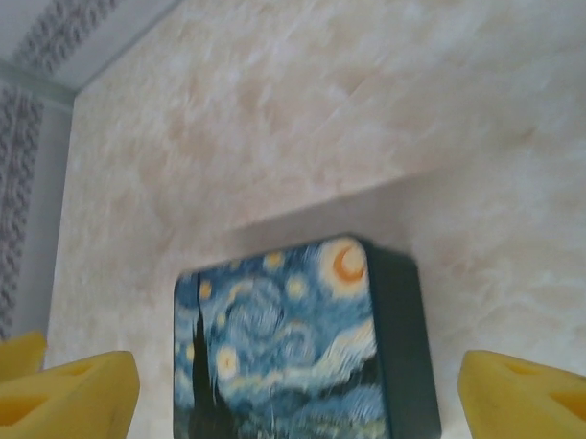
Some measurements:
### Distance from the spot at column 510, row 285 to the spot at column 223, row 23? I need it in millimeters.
427

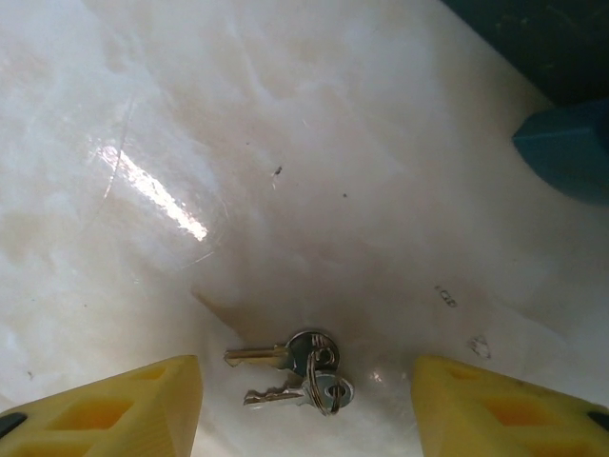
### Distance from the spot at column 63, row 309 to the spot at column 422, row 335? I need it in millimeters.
96

